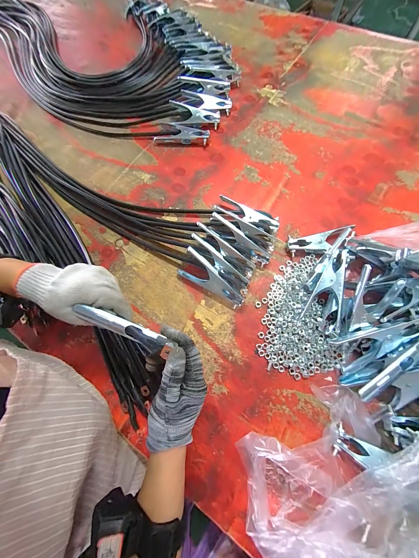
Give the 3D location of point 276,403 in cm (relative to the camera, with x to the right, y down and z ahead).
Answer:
(10.7, 19.8, 34.6)

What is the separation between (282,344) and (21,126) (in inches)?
34.57

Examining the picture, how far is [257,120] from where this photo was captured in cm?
57.3

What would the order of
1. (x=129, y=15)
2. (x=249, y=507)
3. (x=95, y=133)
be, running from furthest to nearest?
(x=129, y=15) → (x=95, y=133) → (x=249, y=507)

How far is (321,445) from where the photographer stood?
268 millimetres

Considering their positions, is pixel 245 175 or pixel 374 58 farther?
pixel 374 58

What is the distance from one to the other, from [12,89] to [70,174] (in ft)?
1.45

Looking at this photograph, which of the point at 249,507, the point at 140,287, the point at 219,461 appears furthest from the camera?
the point at 140,287

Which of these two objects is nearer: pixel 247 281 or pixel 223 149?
pixel 247 281

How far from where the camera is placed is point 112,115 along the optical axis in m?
0.61

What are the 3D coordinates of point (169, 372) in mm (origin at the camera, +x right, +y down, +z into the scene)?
(-43, 101, 234)

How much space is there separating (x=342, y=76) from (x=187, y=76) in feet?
1.43

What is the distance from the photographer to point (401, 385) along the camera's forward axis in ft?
0.99

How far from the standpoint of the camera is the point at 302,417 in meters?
0.34

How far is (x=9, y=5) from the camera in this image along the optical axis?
80.6 cm

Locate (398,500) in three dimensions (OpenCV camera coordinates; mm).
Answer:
(197, 231, 227)

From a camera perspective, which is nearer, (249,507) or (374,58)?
(249,507)

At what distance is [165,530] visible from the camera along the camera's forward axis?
223 millimetres

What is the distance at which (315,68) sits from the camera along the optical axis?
62.8 cm

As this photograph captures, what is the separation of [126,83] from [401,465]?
995 millimetres

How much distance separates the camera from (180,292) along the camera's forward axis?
42.0cm

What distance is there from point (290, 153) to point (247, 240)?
0.28 meters

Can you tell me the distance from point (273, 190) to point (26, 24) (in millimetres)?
1111
